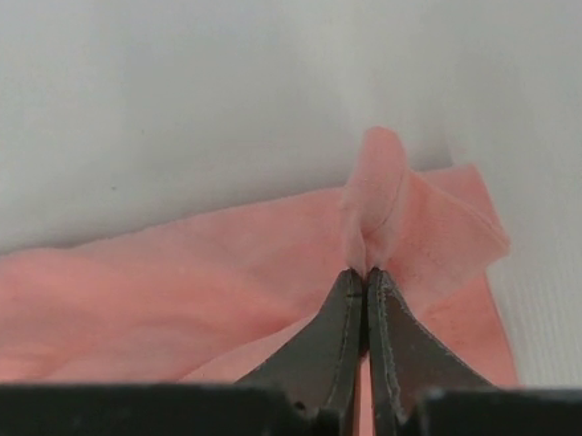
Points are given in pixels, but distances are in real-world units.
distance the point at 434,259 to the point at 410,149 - 56 mm.
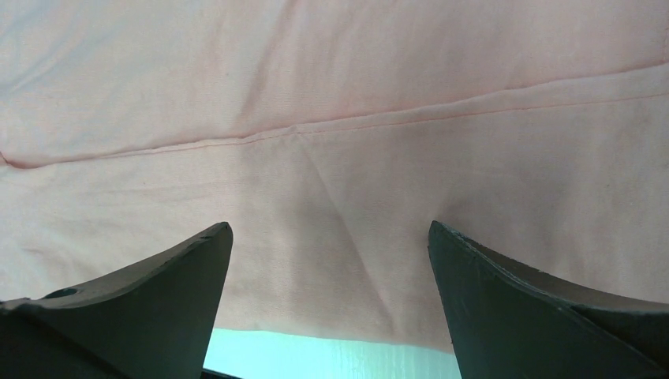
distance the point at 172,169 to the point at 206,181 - 24 mm.
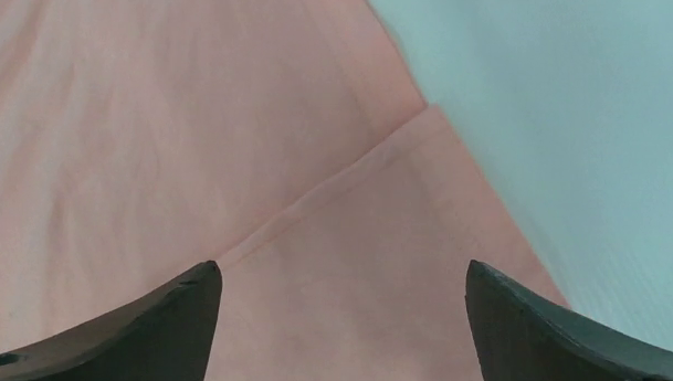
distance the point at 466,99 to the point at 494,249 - 65 mm.
